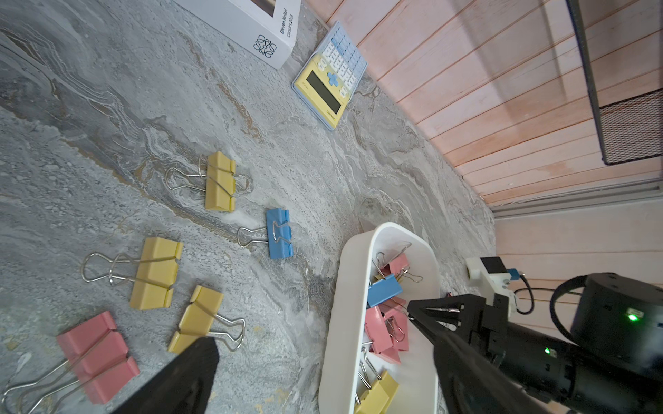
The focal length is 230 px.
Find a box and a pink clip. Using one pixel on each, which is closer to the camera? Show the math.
Box: at (259, 23), depth ≈ 24.1 cm
Pink clip: at (107, 364), depth ≈ 15.8 cm
Compare the depths: 15.8 < 24.1
Closer to the camera: pink clip
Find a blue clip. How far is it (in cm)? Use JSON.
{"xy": [279, 233], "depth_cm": 24.7}
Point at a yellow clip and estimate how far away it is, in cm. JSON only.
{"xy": [157, 268], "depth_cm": 18.0}
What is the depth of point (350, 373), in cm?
22.5
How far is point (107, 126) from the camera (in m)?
0.18
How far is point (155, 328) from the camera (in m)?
0.19
